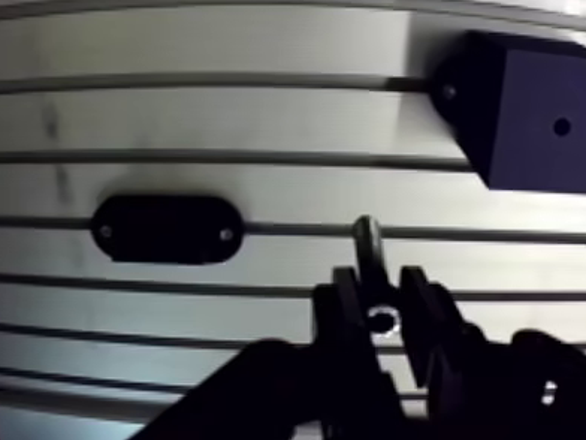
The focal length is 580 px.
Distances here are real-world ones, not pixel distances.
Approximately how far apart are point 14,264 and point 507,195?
36.1cm

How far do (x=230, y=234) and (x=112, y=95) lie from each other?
0.386ft

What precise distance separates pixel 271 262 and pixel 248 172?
0.219ft

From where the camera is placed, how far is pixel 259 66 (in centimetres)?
33.2

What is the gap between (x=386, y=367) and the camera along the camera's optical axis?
17.10 inches

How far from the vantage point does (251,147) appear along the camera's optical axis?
356mm

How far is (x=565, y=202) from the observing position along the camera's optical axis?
0.367 m

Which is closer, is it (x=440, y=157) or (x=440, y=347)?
(x=440, y=347)

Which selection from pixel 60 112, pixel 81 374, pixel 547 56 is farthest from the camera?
pixel 81 374

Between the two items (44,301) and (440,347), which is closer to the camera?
(440,347)

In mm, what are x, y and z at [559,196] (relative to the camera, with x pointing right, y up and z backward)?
(184, 17, -365)

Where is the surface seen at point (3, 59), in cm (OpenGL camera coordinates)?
(-18.7, 10.6, -32.9)

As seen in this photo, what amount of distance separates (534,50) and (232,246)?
22.3 cm

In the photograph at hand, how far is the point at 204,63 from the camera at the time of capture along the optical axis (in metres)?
0.332

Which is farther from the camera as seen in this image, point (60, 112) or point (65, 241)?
point (65, 241)

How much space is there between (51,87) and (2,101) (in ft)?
0.121

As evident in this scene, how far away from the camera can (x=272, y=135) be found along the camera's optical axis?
0.352 metres

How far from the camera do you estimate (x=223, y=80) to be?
0.344 meters

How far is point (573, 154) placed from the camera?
278 millimetres

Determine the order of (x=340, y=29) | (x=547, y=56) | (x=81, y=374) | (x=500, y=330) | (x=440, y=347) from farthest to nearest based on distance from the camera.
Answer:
(x=81, y=374) > (x=500, y=330) > (x=340, y=29) > (x=547, y=56) > (x=440, y=347)

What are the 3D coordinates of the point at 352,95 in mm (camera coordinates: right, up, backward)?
(36, 75, -340)

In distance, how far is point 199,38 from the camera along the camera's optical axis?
1.068 ft

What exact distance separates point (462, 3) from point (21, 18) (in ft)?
0.896
